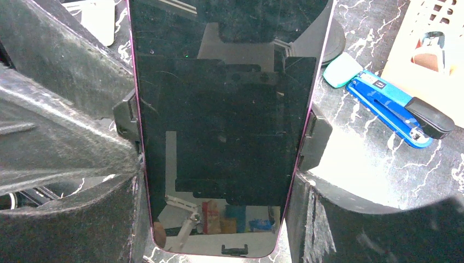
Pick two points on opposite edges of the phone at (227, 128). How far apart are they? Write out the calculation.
Real size ≈ 7.0 cm
Endpoints: (140, 128), (305, 128)
Apparent size = 305 − 140 = 165 px
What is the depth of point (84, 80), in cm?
11.2
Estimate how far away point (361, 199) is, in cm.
8.2
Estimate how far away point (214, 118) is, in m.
0.101
